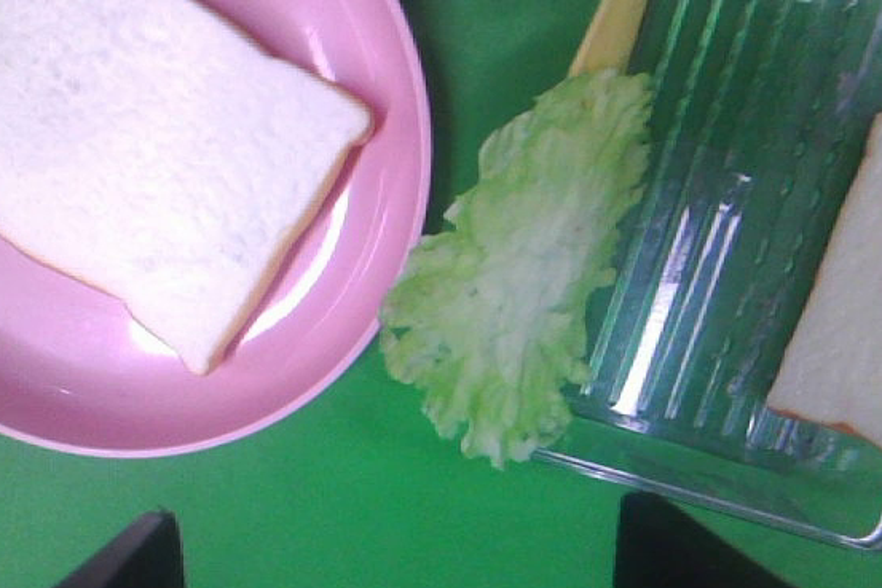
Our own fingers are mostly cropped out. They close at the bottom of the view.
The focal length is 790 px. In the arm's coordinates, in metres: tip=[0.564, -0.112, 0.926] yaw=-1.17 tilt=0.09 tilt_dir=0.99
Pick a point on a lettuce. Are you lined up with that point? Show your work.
Lettuce: pixel (485, 306)
Where the gripper would land: (398, 369)
Gap right in the image ≈ 0.024 m
Gap up in the image ≈ 0.014 m
Image right, in the arm's axes = (cos(yaw), sin(yaw)) = (cos(-1.17), sin(-1.17)) = (0.390, -0.921)
Image up, in the arm's axes = (-sin(yaw), cos(yaw)) = (0.921, 0.390)
Move = gap right × image right + gap up × image up = 0.024 × (0.390, -0.921) + 0.014 × (0.921, 0.390) = (0.022, -0.017) m
New position = tip + move = (0.564, -0.112) + (0.022, -0.017) = (0.586, -0.129) m
Length of the move = √(0.022² + (-0.017)²) = 0.028 m
Lined up (within 0.02 m)? 0.028 ≥ 0.02, so no
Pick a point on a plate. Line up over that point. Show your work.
Plate: pixel (27, 351)
Where the gripper would land: (398, 369)
Gap right in the image ≈ -0.133 m
Gap up in the image ≈ -0.019 m, after correcting for the viewing angle (in raw pixels, the point is above the landing spot)
Image right, in the arm's axes = (cos(yaw), sin(yaw)) = (cos(-1.17), sin(-1.17)) = (0.390, -0.921)
Image up, in the arm's axes = (-sin(yaw), cos(yaw)) = (0.921, 0.390)
Move = gap right × image right + gap up × image up = -0.133 × (0.390, -0.921) + (-0.019) × (0.921, 0.390) = (-0.069, 0.115) m
New position = tip + move = (0.564, -0.112) + (-0.069, 0.115) = (0.495, 0.003) m
Length of the move = √((-0.069)² + 0.115²) = 0.134 m
Lined up before moving (within 0.02 m)? 0.134 ≥ 0.02, so no
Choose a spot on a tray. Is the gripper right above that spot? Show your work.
Tray: pixel (772, 86)
Where the gripper would land: (398, 369)
Gap right in the image ≈ 0.125 m
Gap up in the image ≈ 0.075 m
Image right, in the arm's axes = (cos(yaw), sin(yaw)) = (cos(-1.17), sin(-1.17)) = (0.390, -0.921)
Image up, in the arm's axes = (-sin(yaw), cos(yaw)) = (0.921, 0.390)
Move = gap right × image right + gap up × image up = 0.125 × (0.390, -0.921) + 0.075 × (0.921, 0.390) = (0.118, -0.086) m
New position = tip + move = (0.564, -0.112) + (0.118, -0.086) = (0.682, -0.198) m
Length of the move = √(0.118² + (-0.086)²) = 0.146 m
Lined up (within 0.02 m)? 0.146 ≥ 0.02, so no
